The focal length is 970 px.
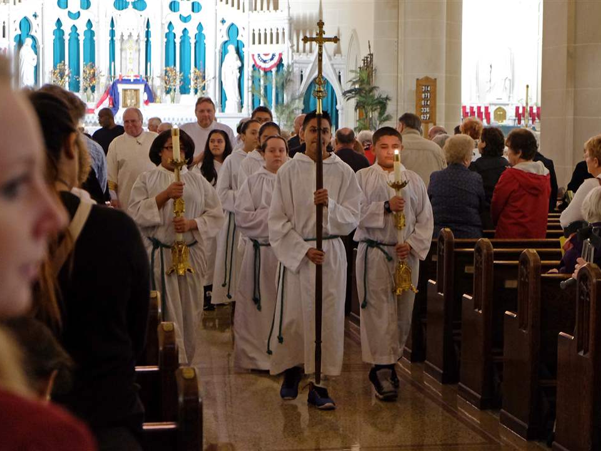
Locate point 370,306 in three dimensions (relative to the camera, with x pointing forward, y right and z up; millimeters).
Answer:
(6193, 452, -521)

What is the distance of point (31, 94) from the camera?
2.02 meters

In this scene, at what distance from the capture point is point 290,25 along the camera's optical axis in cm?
2546

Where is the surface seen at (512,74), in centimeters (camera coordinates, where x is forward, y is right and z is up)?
(2453, 540, 384)

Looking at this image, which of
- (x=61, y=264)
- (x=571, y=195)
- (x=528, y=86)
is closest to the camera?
(x=61, y=264)

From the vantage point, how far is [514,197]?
22.7 feet

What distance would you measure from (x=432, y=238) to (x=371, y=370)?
1.19m

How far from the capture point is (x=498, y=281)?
19.5 ft

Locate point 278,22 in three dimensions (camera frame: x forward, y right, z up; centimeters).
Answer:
(2561, -59, 537)

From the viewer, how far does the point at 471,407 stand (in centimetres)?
591

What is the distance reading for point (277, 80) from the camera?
24480mm

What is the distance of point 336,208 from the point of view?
5.78 meters

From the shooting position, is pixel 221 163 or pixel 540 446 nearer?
pixel 540 446

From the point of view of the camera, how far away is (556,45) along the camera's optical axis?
10888 mm

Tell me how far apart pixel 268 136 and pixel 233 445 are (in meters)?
2.61

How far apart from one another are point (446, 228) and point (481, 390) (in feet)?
3.98

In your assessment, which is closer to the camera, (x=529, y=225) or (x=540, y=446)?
(x=540, y=446)

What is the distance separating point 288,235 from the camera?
5.83m

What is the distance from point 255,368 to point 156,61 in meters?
21.0

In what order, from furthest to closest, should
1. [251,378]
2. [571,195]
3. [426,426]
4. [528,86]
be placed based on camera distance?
[528,86] > [571,195] > [251,378] > [426,426]

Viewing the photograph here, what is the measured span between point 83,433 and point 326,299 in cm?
522

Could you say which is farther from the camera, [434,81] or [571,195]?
[434,81]

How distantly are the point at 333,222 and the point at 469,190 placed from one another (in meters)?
1.39
